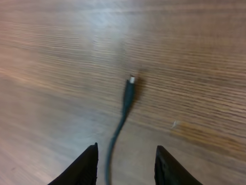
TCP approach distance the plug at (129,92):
8.0 cm
